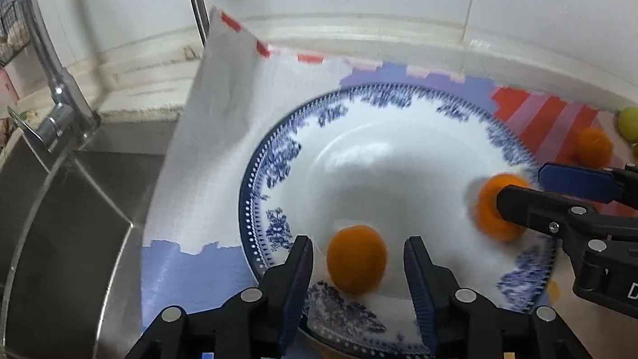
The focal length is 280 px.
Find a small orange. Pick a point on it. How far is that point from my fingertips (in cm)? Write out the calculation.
Where the fingertips would meet: at (357, 246), depth ~ 13.1 cm
Small orange: at (357, 250), depth ~ 12.9 cm
Forward = object depth - fingertip depth = 12.9 - 13.1 = -0.2 cm
Right of the fingertips ~ 0.0 cm
Down from the fingertips ~ 0.2 cm
Total distance = sqrt(forward**2 + right**2 + down**2) = sqrt((-0.2)**2 + 0.0**2 + 0.2**2) = 0.3 cm
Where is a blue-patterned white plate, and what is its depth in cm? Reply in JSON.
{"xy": [400, 161], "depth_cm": 20.0}
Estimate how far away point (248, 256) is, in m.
0.139
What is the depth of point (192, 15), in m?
0.235
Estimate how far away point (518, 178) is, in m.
0.148
